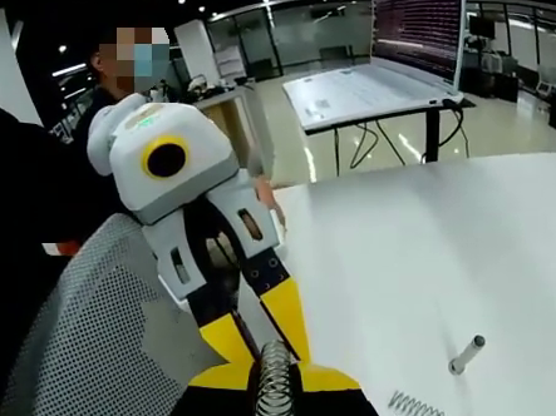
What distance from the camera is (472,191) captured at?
364 millimetres

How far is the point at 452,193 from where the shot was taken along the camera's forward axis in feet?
1.22

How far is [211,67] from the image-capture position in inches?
211.36

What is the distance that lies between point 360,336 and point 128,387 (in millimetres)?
223

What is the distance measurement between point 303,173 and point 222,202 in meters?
2.12

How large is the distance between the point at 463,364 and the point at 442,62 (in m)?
0.41

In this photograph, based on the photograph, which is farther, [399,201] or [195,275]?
[399,201]

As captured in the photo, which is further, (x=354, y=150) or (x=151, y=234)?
(x=354, y=150)

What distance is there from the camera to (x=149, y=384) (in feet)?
0.57

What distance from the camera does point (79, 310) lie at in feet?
0.52

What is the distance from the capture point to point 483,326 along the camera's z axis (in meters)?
0.19

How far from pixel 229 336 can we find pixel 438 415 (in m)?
0.20

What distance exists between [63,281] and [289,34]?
575.6 centimetres

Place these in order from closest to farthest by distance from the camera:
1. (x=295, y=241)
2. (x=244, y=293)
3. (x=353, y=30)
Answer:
(x=244, y=293), (x=295, y=241), (x=353, y=30)

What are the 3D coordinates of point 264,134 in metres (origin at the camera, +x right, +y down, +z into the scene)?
(-0.126, -0.705, 2.475)

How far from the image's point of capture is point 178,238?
16.2cm

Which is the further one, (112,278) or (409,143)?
(409,143)

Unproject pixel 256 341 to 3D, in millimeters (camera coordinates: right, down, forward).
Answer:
(-22, 140, 254)

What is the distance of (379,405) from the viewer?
0.554 feet

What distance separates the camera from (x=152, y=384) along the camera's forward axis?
177 millimetres

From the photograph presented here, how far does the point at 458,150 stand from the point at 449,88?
89.55 inches

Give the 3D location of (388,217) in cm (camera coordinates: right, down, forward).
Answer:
(16.0, 1.0, 36.2)

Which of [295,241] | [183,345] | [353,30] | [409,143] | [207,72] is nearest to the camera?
[183,345]
